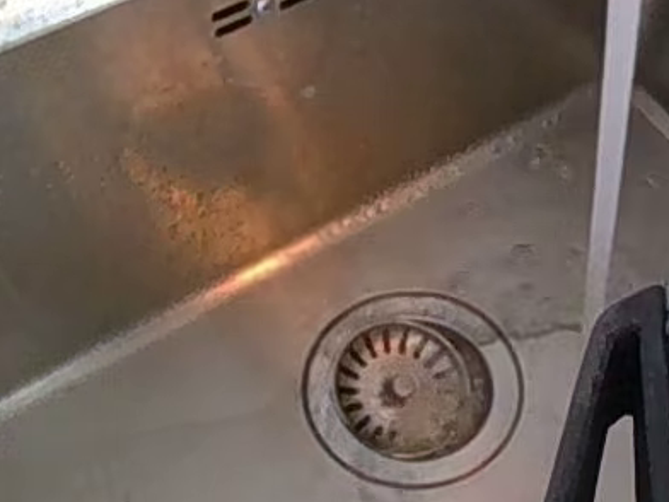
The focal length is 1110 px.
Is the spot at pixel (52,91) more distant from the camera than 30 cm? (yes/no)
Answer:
Yes.
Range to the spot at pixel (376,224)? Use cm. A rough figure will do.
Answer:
68 cm.
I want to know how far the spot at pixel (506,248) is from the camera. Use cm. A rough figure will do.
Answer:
66 cm.
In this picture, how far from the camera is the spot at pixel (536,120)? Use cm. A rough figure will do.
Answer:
70 cm.
